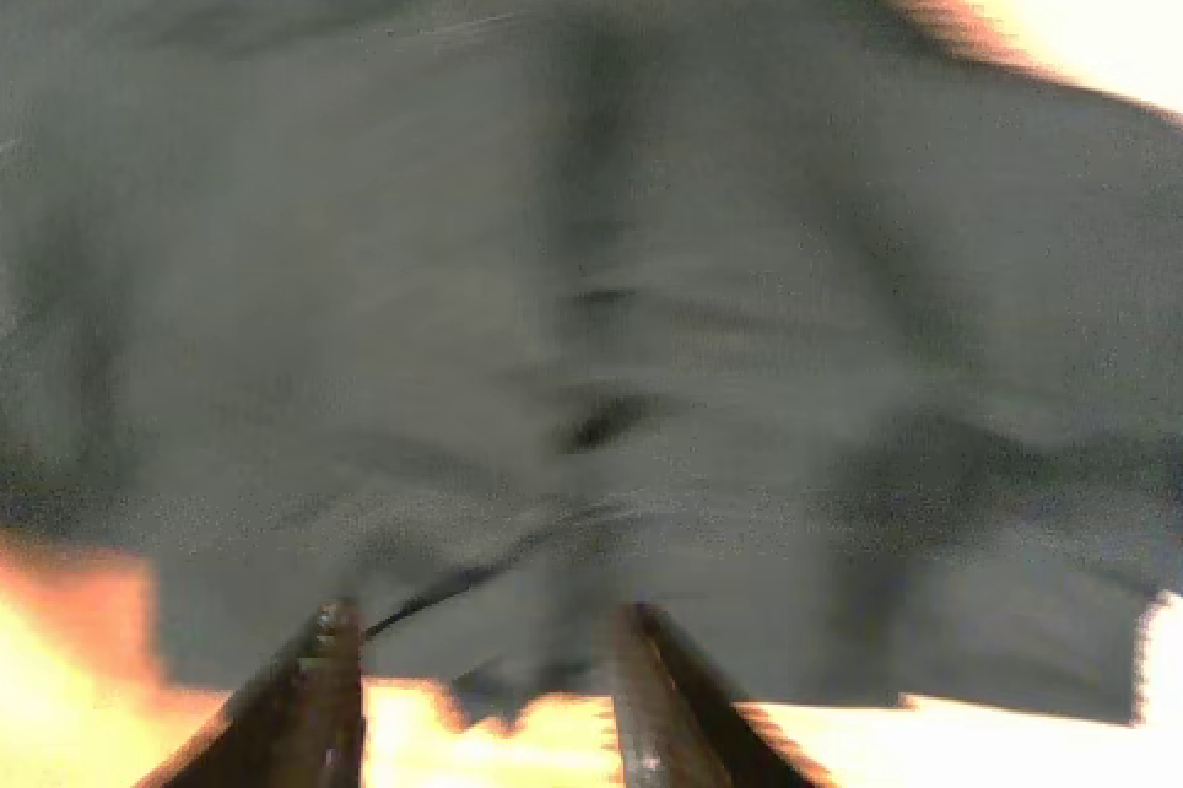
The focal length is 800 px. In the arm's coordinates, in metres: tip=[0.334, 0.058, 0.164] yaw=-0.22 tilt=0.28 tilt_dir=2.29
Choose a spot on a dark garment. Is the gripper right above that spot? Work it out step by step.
Dark garment: at (460, 246)
Where the gripper would land: (630, 314)
Offset right in the image ≈ -0.059 m
Offset up in the image ≈ 0.020 m
Image right, in the arm's axes = (cos(yaw), sin(yaw)) = (cos(-0.22), sin(-0.22)) = (0.976, -0.218)
Image up, in the arm's axes = (-sin(yaw), cos(yaw)) = (0.218, 0.976)
Move = offset right · image right + offset up · image up = -0.059 · (0.976, -0.218) + 0.020 · (0.218, 0.976) = (-0.053, 0.032) m
Target = tip + move = (0.334, 0.058) + (-0.053, 0.032) = (0.281, 0.090) m
Distance to move = √((-0.053)² + 0.032²) = 0.062 m
Lined up (within 0.02 m)? 0.062 ≥ 0.02, so no
